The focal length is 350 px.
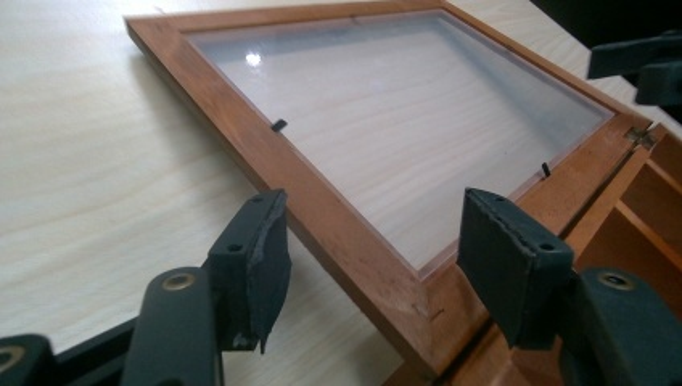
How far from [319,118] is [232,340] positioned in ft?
0.473

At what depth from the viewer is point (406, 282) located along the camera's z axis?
0.296ft

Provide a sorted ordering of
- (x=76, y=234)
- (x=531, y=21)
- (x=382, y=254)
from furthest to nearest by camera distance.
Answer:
1. (x=531, y=21)
2. (x=76, y=234)
3. (x=382, y=254)

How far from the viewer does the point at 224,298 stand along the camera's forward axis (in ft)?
0.222

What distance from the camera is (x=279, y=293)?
0.084m

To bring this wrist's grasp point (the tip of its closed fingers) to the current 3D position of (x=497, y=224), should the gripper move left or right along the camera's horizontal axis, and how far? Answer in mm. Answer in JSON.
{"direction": "right", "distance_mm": 24}

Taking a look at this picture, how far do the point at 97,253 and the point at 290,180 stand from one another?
7.3cm

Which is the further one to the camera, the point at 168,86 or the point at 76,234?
the point at 168,86

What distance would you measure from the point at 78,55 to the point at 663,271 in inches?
10.77

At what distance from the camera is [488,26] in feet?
1.099

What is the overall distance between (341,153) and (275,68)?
68 mm

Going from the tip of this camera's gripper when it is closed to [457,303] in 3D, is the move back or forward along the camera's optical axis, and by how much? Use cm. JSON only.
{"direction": "back", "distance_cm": 2.3}

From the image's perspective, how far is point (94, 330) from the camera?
106 millimetres

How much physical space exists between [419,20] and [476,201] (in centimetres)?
27.6

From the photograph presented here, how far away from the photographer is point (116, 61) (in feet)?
0.545

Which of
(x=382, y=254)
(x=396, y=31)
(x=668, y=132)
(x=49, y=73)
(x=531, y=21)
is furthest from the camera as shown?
(x=531, y=21)

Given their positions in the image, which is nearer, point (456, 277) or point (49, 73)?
point (456, 277)

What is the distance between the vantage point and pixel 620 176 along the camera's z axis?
0.173 m

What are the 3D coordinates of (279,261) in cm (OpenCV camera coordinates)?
(-1.5, 1.7, 8.5)

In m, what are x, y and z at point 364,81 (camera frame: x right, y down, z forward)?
(0.016, -0.073, 0.229)

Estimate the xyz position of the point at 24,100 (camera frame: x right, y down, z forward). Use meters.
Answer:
(-0.127, -0.037, 0.139)

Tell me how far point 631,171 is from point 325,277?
0.548 ft

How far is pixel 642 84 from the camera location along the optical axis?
0.206 metres

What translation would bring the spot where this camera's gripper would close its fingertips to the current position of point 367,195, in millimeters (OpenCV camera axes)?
(3, -5, 63)

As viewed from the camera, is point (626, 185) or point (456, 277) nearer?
point (456, 277)

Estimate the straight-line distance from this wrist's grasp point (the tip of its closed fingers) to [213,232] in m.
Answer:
0.066

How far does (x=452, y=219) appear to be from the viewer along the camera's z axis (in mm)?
186
